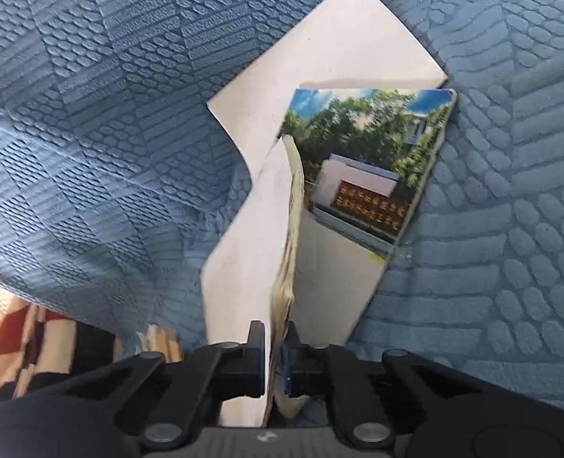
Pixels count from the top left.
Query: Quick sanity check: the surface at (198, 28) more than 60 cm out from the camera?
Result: no
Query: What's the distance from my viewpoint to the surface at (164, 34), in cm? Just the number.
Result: 26.1
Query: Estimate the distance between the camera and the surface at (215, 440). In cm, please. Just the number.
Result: 5.2
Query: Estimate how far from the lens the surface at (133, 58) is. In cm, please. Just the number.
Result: 26.7
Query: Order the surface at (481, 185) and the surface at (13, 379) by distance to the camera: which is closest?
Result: surface at (481, 185)
